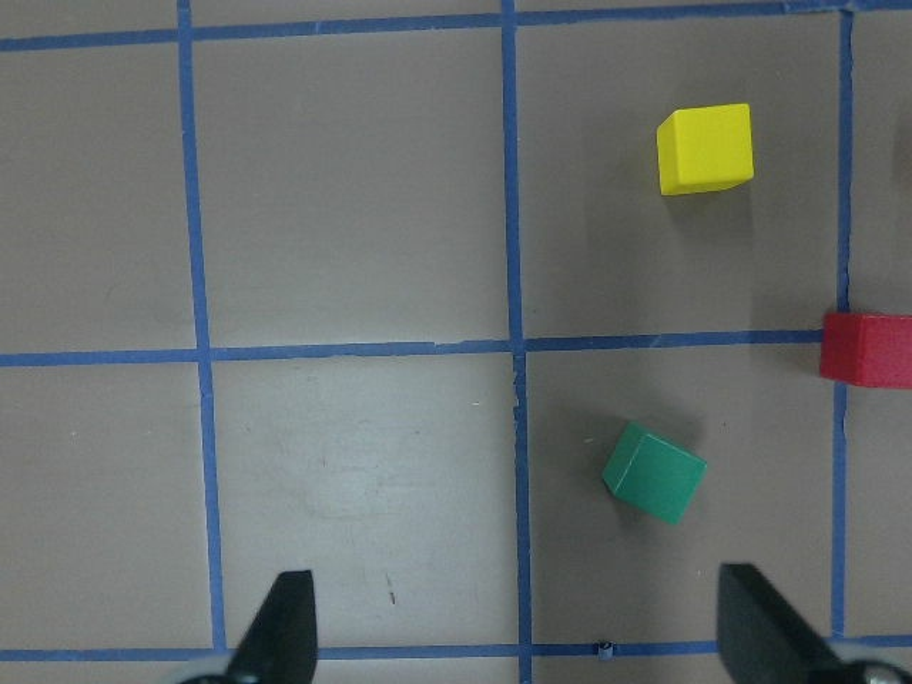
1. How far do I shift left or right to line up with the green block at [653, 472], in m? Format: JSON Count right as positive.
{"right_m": 0.117}
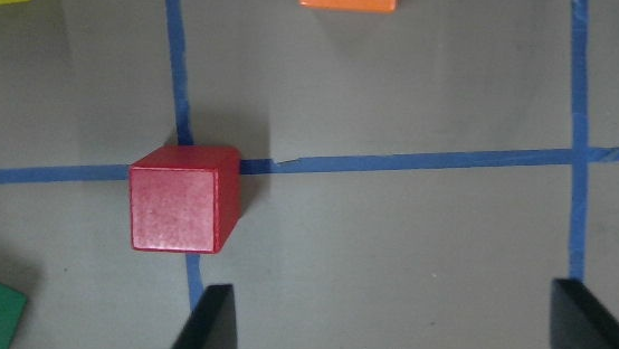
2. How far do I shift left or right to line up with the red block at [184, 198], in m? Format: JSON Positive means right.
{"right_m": -0.102}
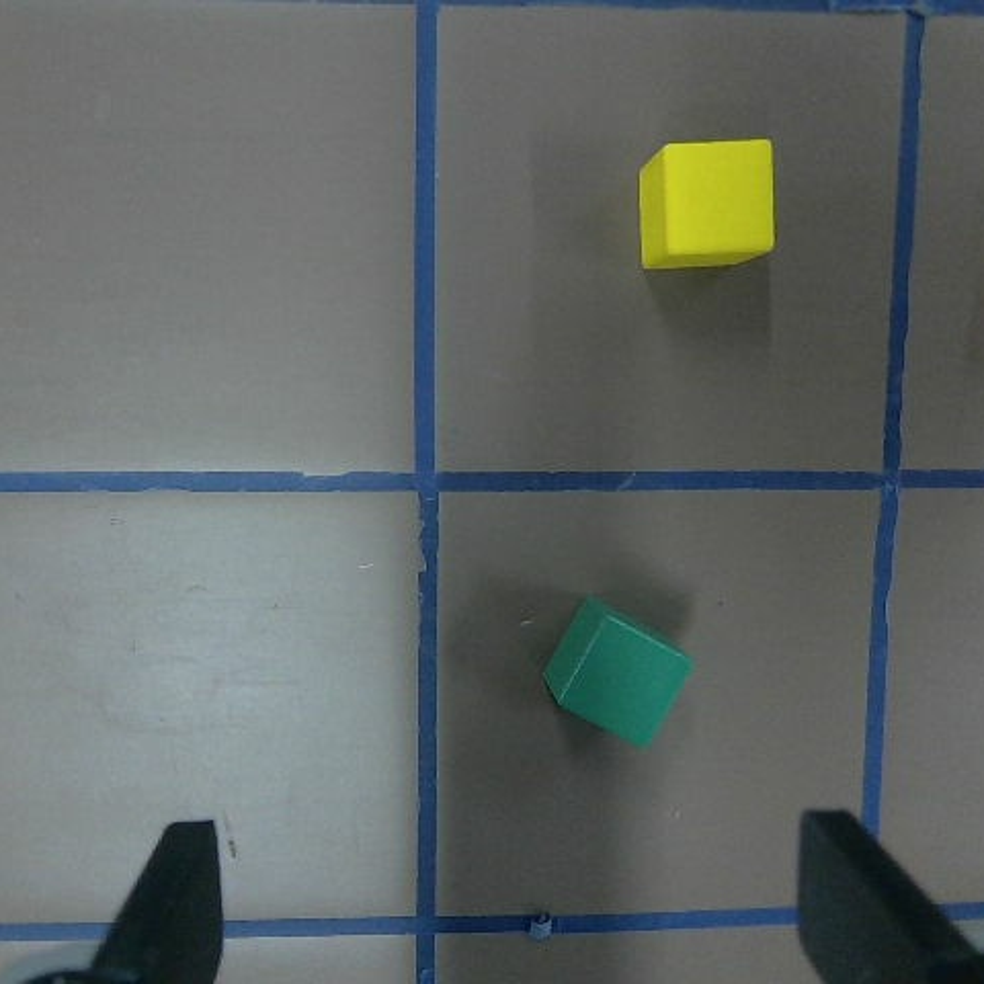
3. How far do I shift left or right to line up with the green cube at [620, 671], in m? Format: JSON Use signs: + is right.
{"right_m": 0.076}
